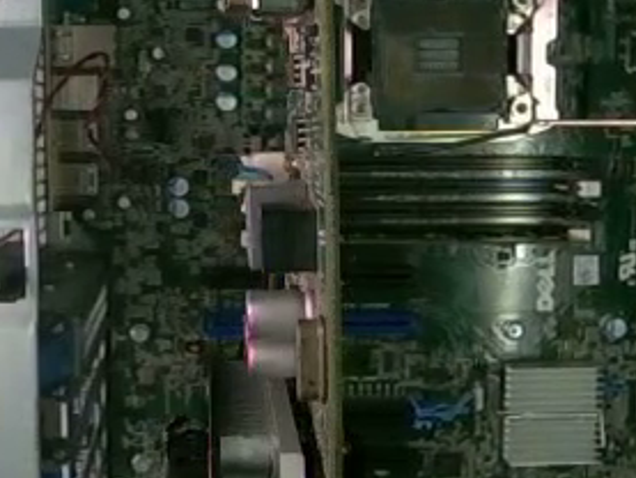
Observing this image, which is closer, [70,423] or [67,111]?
[70,423]

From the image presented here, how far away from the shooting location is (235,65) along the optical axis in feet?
1.26

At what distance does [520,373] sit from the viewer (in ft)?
1.36

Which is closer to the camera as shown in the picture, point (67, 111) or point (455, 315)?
point (67, 111)

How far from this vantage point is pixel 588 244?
41.5 centimetres

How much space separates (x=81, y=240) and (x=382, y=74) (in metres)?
0.15

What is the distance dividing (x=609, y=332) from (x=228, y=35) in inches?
8.35

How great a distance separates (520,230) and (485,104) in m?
0.06

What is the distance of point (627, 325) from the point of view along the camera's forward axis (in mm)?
419

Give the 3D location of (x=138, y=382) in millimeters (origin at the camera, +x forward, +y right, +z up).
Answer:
(397, -79, -63)

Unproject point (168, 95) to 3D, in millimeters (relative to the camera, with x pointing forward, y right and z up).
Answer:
(382, -64, 62)

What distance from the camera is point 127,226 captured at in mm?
387

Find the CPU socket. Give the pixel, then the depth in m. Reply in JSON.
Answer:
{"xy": [444, 47], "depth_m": 0.393}

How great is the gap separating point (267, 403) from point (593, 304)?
31.3cm

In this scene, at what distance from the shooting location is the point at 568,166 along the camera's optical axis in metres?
0.41

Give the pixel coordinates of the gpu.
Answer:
[311,290]

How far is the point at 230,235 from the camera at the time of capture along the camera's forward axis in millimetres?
392

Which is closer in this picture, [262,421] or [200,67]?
[262,421]

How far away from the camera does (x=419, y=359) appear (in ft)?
1.35
